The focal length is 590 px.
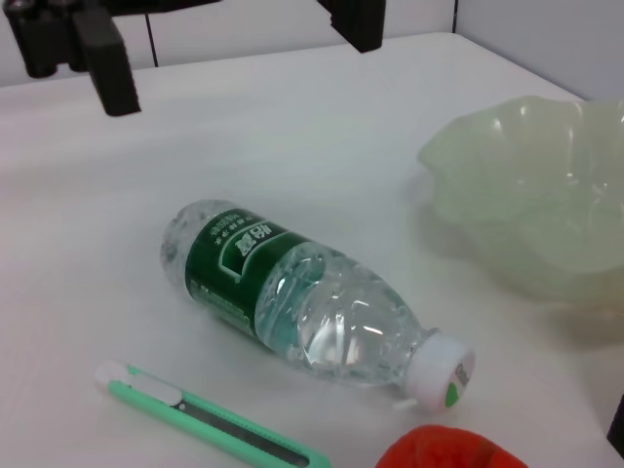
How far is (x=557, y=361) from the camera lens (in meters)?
0.31

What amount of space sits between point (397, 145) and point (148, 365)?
0.30 metres

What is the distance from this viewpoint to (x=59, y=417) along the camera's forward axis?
0.29m

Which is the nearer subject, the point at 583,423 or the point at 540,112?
the point at 583,423

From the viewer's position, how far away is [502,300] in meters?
0.35

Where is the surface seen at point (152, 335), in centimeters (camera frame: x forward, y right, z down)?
(33.2, -9.3, 5.6)

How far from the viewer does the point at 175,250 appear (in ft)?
1.08

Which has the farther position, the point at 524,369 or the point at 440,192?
the point at 440,192

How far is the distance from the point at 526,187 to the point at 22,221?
1.209ft

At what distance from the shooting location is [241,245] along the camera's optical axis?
30.1cm

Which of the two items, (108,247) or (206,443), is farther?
(108,247)

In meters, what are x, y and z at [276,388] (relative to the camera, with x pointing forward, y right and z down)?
(0.297, -0.021, 0.077)

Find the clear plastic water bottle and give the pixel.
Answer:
[292, 302]

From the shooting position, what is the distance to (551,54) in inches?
25.12

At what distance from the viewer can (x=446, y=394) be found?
0.25 meters

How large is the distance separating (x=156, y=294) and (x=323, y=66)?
1.436 ft

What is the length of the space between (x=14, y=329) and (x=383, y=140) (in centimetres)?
33.6

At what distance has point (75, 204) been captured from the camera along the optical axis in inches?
17.94
